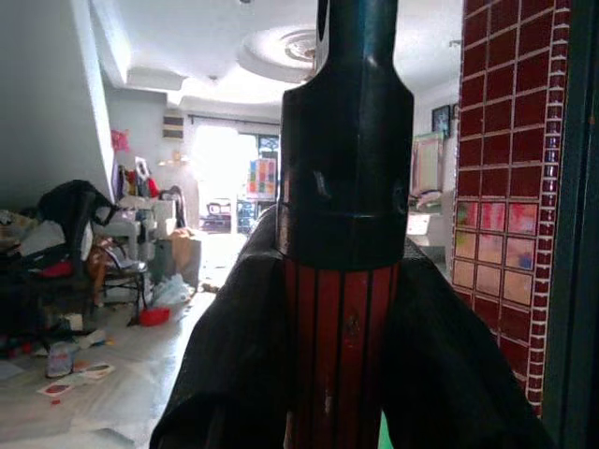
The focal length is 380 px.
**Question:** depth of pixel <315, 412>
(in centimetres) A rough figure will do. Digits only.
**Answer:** 7

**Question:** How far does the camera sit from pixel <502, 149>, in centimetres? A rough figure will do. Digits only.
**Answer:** 53

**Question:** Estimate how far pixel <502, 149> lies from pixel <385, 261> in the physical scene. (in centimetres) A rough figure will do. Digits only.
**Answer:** 54

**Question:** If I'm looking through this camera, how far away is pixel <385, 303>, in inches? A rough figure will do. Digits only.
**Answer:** 3

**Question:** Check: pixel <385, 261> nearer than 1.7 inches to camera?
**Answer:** no

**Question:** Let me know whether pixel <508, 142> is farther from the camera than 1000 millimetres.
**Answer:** no

